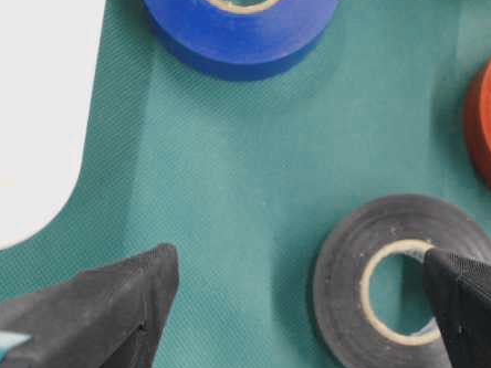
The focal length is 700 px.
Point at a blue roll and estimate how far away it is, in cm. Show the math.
Location: (228, 41)
Edges: (156, 27), (324, 27)
Size in the image = 324 - 156 = 168 px
True size ≈ 6.0 cm
Distance from the camera = focal length × true size / size in the image = 700 × 6.0 / 168 = 25.0 cm
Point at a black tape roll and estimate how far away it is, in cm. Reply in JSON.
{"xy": [405, 223], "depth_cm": 24.9}
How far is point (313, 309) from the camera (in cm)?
25.8
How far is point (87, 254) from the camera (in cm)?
24.9
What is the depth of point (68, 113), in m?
0.216
